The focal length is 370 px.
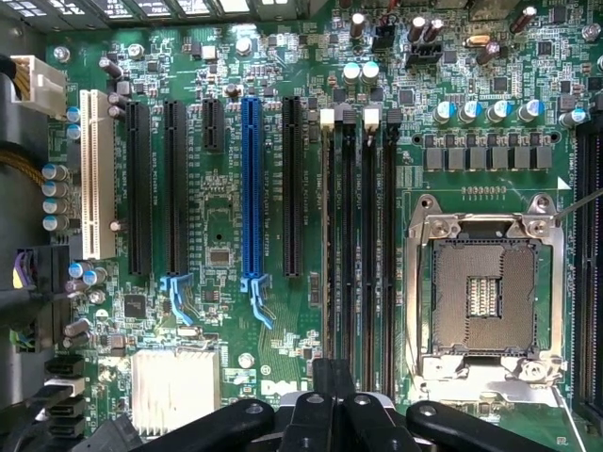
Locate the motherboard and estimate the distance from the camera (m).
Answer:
(236, 282), 0.197 m

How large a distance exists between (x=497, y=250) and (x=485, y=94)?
0.078 meters

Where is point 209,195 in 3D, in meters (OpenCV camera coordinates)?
(-0.048, -0.019, 0.197)

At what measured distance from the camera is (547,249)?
18.3cm

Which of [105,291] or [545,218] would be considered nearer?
[545,218]

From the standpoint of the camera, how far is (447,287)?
18.6 cm

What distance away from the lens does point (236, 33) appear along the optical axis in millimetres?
193

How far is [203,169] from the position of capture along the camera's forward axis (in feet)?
0.645

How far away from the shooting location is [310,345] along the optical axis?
19.4 centimetres

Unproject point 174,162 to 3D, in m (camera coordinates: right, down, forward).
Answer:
(-0.064, -0.035, 0.189)

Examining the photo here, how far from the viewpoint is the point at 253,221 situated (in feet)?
0.611

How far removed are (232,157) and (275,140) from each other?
0.081 feet

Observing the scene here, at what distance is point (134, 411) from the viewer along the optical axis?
0.191 m

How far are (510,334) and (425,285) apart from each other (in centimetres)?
4.8

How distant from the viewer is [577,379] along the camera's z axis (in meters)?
0.182

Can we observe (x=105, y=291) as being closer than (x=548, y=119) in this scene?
No

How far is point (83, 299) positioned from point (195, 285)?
6.5 cm
